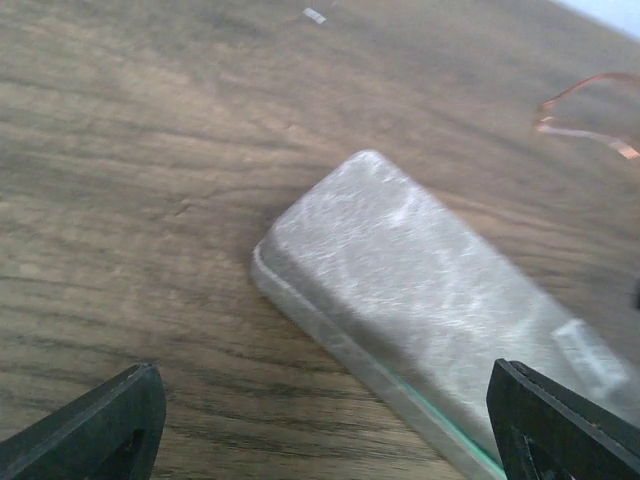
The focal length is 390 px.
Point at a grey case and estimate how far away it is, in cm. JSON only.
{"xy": [381, 274], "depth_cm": 13.1}
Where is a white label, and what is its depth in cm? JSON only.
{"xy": [594, 362], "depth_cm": 14.4}
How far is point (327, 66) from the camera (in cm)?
23.8
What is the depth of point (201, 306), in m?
0.14
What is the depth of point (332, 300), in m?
0.12
